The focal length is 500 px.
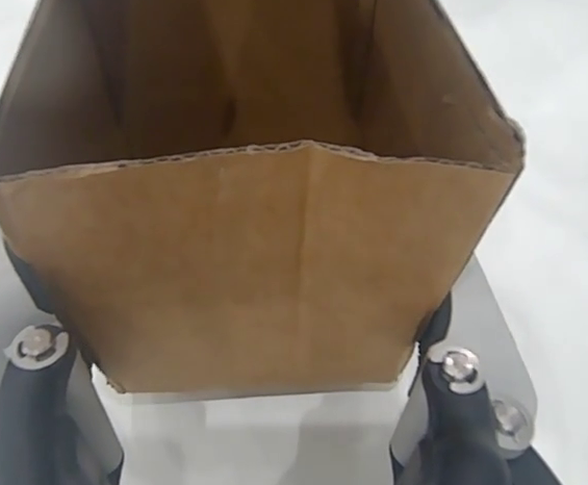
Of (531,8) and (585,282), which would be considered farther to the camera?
(531,8)

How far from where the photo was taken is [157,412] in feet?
0.479

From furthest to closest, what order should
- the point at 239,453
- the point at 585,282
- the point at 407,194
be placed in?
the point at 585,282 → the point at 239,453 → the point at 407,194

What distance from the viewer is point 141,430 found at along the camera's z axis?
0.143 m

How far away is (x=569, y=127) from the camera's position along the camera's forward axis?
197 mm

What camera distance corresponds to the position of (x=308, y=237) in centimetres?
8.3

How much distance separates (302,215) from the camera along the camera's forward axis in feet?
0.258

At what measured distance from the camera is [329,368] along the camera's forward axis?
0.121 metres

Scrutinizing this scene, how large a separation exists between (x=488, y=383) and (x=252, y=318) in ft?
0.149

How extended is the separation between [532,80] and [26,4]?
265 millimetres

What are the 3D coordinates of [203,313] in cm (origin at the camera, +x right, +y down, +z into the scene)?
(-1.8, 1.4, 9.8)

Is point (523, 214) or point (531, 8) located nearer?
point (523, 214)

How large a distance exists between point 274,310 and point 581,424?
99 mm

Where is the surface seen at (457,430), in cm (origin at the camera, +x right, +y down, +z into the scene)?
(2.6, 3.0, 8.2)

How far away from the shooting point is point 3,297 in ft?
0.278

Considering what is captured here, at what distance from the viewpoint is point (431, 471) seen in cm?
7.8

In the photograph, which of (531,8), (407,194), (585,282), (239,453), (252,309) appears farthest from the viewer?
(531,8)

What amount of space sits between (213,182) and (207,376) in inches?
2.53

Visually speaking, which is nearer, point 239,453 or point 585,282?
point 239,453

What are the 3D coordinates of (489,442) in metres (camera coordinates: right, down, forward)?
(0.031, 0.031, 0.080)

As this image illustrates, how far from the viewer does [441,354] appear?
0.309ft

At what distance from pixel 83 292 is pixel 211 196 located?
0.116 feet

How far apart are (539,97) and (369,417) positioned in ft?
0.481
